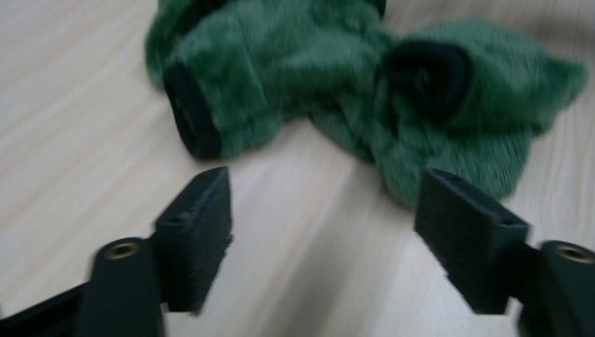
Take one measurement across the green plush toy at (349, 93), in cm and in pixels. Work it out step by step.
True size ≈ 22.0 cm
Edges: (146, 51), (540, 133)
Size in the image = √((540 − 146)² + (133 − 51)²) = 402 px
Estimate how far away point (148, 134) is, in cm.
18.0
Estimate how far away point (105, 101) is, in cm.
19.2
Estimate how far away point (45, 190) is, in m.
0.160
